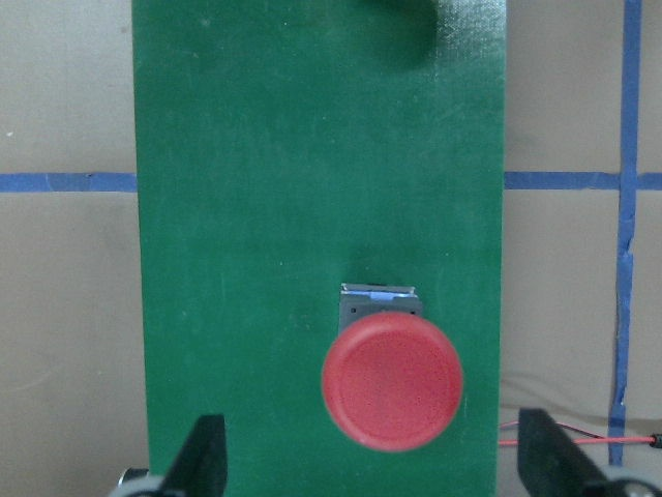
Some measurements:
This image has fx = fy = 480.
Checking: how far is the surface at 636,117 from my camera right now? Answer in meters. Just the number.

0.266

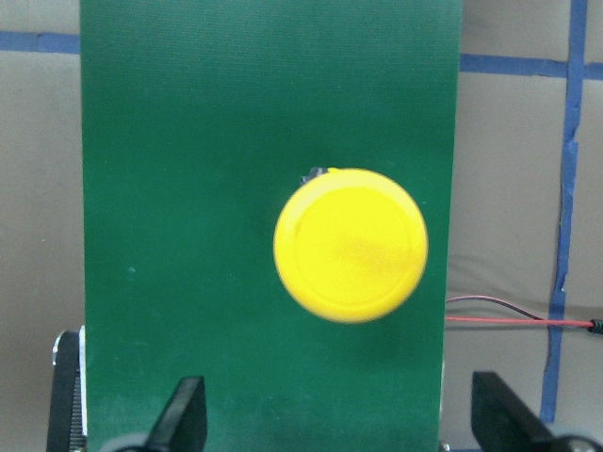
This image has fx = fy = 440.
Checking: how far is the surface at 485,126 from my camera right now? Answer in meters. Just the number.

0.250

